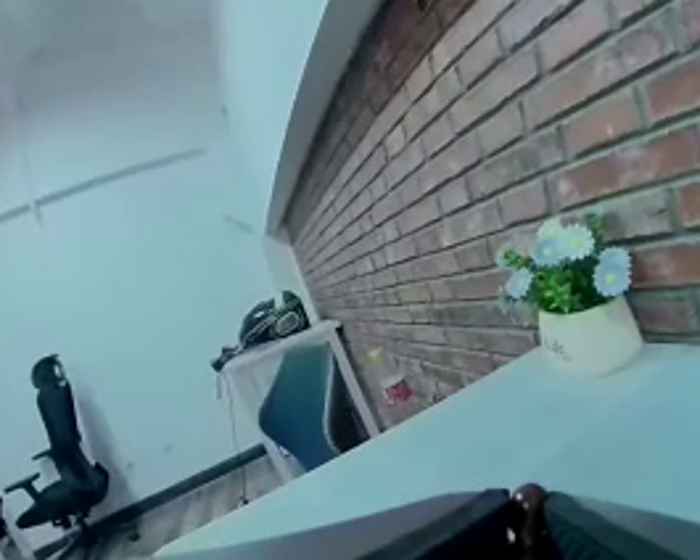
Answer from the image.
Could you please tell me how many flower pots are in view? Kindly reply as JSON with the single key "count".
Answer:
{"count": 1}
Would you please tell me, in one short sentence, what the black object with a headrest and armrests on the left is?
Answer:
It is an office chair.
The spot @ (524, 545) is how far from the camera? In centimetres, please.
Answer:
8.8
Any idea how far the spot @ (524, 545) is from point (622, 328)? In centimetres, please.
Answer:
36.0
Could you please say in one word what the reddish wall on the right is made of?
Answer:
Brick
